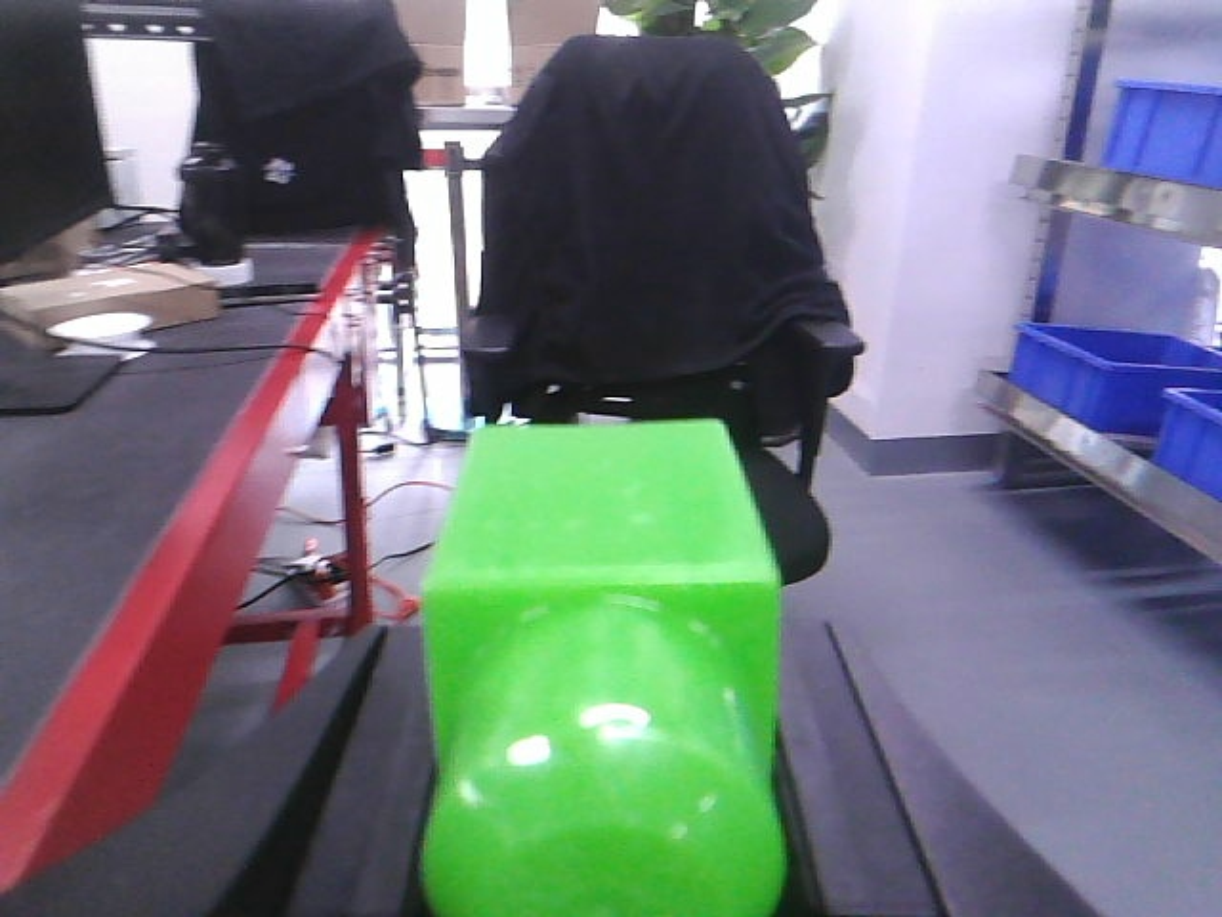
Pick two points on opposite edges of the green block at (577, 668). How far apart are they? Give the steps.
Actual size ≈ 3.2 cm
Edges: (426, 668), (778, 668)
Size in pixels = 778 - 426 = 352 px
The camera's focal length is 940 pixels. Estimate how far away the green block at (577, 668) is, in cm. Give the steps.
Distance = focal length · actual size / size in pixels = 940 · 3.2 / 352 = 8.5 cm
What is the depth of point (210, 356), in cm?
113.9
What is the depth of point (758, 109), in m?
1.630
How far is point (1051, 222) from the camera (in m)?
2.289
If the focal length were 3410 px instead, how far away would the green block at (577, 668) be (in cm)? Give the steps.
Distance = focal length · actual size / size in pixels = 3410 · 3.2 / 352 = 31.0 cm
